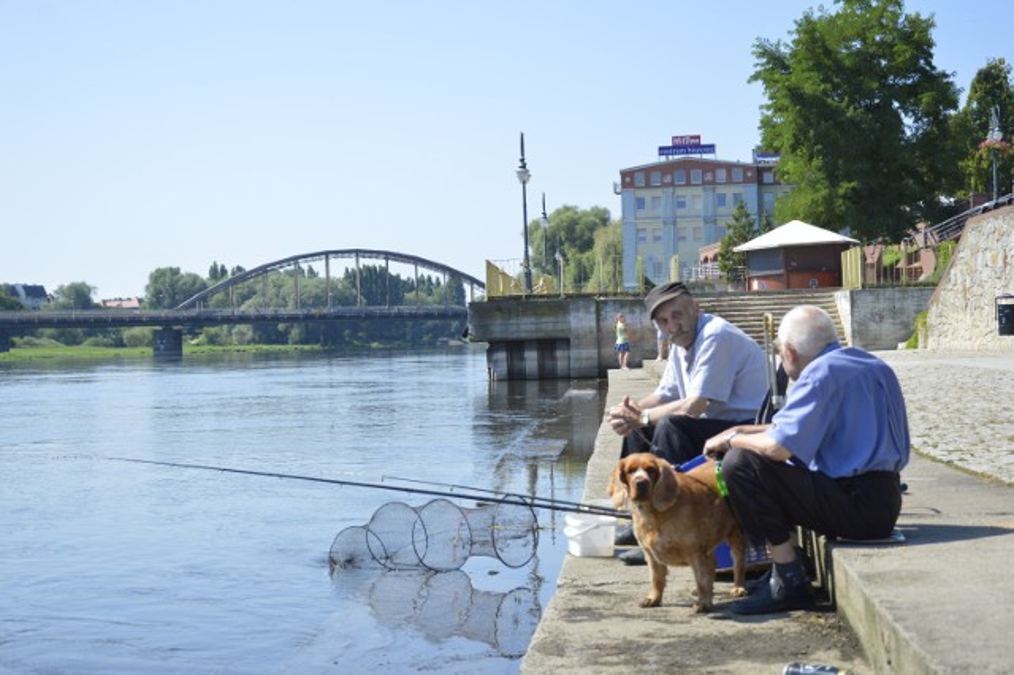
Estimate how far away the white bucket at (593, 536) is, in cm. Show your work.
Edges: (563, 531), (616, 530)
Real size ~ 26.3 cm
Size in the image = sqrt((616 - 563)**2 + (531 - 530)**2) = 53 px
Focal length ~ 1350 px
Distance = focal length * real size / size in the image = 1350 * 26.3 / 53 = 669.9 cm
